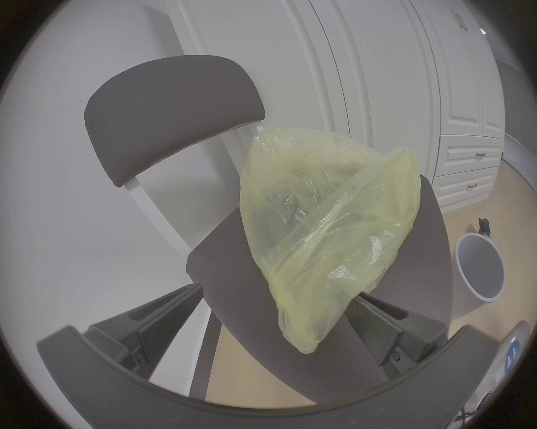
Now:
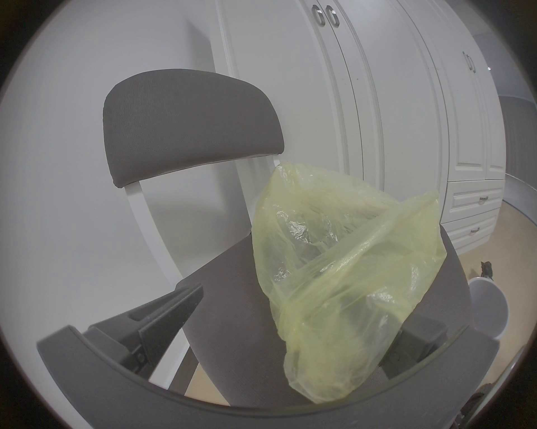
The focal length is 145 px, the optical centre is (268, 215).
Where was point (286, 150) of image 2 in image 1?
[268, 115]
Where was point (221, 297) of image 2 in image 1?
[224, 258]
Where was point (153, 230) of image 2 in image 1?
[158, 215]
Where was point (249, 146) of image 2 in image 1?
[229, 119]
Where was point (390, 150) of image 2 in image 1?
[375, 103]
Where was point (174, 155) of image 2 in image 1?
[160, 145]
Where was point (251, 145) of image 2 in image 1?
[230, 118]
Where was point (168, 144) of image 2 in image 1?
[153, 137]
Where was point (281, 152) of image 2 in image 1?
[263, 118]
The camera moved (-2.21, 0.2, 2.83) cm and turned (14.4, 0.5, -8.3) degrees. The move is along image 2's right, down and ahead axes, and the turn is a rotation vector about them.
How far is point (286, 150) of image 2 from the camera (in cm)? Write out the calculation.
In image 1: (268, 115)
Lens distortion: too large to triangulate
Depth by eye ≈ 40.9 cm
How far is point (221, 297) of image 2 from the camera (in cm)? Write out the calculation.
In image 1: (224, 258)
Lens distortion: too large to triangulate
Depth by eye ≈ 17.1 cm
